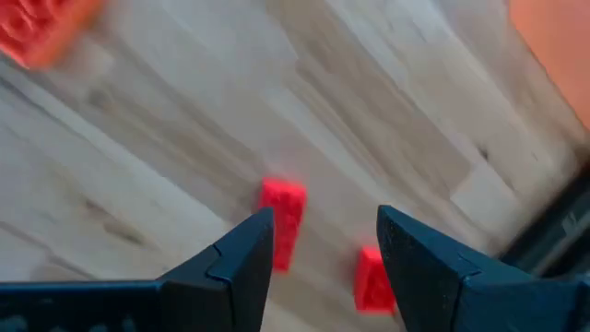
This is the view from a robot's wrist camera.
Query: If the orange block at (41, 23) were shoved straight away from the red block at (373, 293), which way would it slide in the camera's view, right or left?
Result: Left.
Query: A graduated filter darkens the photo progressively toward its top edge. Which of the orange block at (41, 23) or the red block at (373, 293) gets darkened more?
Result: The orange block.
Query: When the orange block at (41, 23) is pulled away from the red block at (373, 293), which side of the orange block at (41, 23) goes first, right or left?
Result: Left.
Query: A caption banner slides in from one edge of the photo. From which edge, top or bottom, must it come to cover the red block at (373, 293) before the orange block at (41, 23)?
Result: Bottom.
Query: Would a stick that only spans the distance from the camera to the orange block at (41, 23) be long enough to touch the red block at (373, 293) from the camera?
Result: No.
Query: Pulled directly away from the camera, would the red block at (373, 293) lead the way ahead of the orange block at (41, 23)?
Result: Yes.
